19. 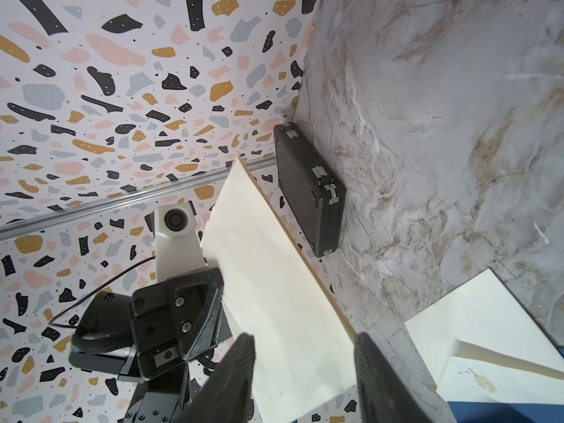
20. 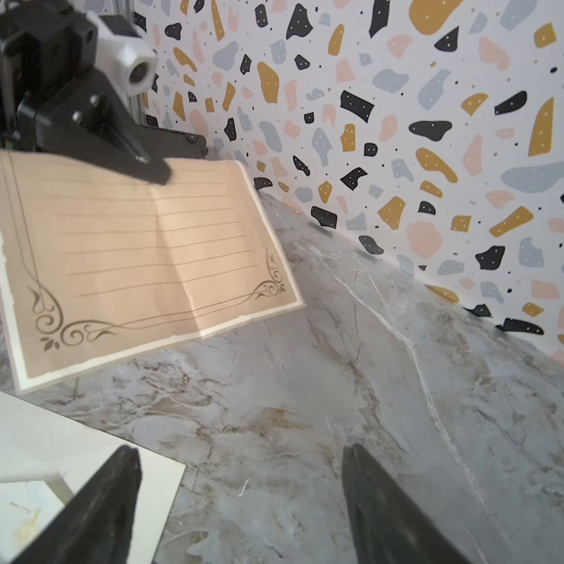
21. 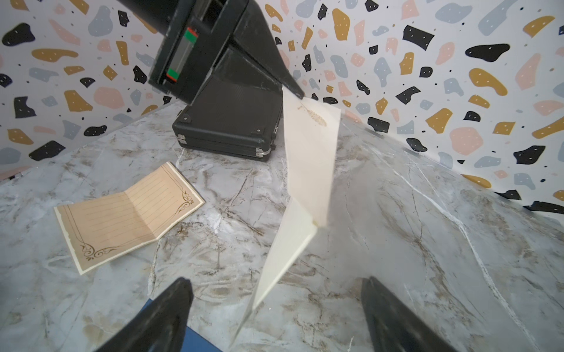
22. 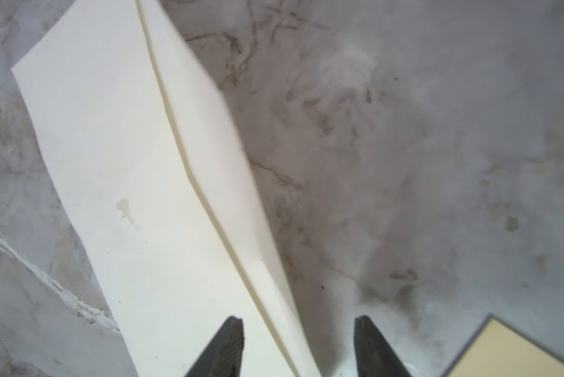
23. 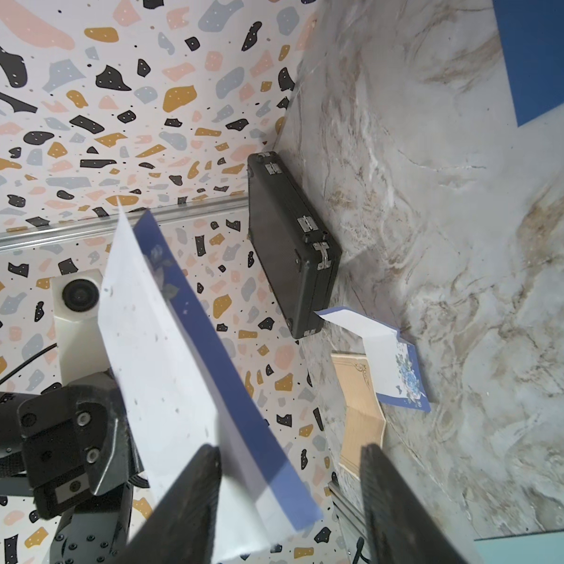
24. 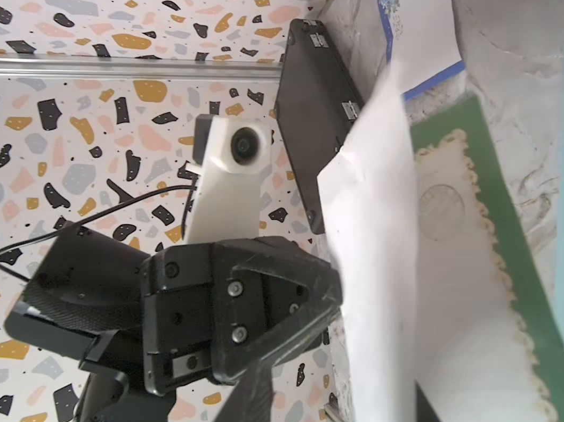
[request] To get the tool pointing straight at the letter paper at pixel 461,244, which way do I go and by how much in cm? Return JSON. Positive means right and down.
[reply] {"right_cm": 4.5, "down_cm": -1.2}
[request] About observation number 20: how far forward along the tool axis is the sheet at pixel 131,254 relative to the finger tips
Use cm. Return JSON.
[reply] {"answer_cm": 11.5}
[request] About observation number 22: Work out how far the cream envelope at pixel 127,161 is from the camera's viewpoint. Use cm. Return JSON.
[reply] {"answer_cm": 13.8}
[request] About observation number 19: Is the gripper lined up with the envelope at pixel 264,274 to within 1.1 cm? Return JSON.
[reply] {"answer": false}
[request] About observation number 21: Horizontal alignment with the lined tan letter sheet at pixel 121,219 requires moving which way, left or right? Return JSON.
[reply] {"answer": "left"}
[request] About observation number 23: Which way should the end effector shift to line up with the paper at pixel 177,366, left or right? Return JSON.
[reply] {"answer": "left"}
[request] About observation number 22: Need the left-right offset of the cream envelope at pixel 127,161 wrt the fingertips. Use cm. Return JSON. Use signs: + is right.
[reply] {"right_cm": -9.3}
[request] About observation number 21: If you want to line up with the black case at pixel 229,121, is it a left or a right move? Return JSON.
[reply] {"answer": "left"}
